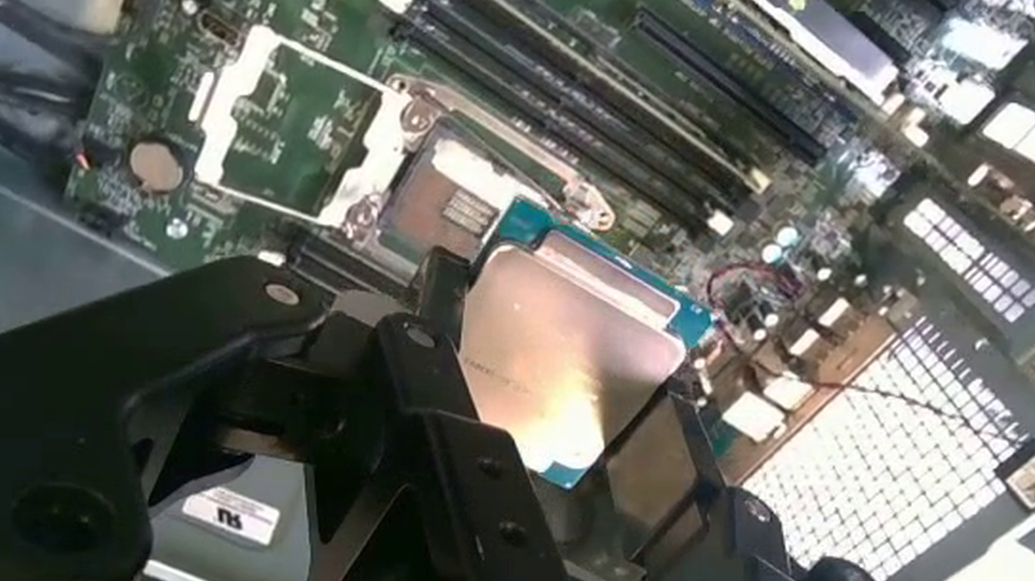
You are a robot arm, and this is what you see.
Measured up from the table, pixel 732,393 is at 2.6 centimetres.
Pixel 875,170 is 0.0 centimetres above the table.
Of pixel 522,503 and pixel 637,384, pixel 637,384 is lower.
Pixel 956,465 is 10.9 centimetres above the table.
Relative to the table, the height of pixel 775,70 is 0.0 centimetres.
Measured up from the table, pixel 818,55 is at 6.7 centimetres.
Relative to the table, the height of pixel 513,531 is 23.1 centimetres.
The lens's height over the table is 28.6 centimetres.
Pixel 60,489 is 24.0 centimetres above the table.
